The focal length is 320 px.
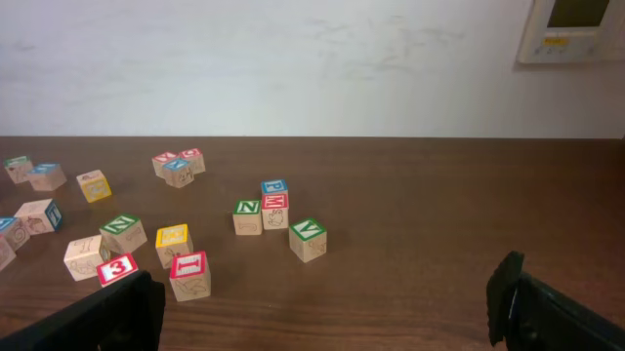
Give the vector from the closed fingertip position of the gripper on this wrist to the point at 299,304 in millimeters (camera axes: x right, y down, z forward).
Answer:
(-9, 84, 194)

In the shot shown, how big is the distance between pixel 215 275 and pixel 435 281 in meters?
0.219

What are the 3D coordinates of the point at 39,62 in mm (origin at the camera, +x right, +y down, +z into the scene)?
(-497, -206, 577)

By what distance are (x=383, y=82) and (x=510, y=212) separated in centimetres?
29.9

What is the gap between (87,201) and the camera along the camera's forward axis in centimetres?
43.9

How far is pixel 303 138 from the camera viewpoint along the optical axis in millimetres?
618

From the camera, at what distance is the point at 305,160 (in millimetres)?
539

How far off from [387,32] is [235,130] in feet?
1.082

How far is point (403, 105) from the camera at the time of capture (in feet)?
1.937

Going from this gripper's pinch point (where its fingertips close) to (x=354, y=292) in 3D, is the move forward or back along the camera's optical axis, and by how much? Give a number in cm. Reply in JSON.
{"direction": "forward", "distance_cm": 20.6}

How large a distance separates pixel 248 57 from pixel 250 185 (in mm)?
241

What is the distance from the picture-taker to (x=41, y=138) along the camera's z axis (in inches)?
25.04

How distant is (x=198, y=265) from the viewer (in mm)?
292

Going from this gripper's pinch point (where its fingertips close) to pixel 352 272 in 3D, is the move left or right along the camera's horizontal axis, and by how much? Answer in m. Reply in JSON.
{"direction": "right", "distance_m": 0.043}

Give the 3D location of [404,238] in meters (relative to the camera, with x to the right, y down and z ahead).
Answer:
(0.110, 0.074, 0.365)

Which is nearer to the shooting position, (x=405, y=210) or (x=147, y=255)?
(x=147, y=255)

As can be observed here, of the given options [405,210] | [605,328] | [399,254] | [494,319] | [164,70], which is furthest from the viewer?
[164,70]

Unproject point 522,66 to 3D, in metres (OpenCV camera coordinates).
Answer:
(0.371, -0.188, 0.546)

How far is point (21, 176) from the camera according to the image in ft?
1.595

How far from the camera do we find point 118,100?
1.994 ft

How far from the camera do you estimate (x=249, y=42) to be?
54.5 centimetres

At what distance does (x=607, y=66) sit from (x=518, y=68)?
148mm

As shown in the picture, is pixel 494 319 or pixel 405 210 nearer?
pixel 494 319

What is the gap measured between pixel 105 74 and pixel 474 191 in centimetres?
66.0

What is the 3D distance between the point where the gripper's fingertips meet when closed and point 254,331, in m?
0.204

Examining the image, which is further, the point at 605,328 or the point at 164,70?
the point at 164,70

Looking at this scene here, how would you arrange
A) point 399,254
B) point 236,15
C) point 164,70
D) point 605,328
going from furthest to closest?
point 164,70 → point 236,15 → point 399,254 → point 605,328
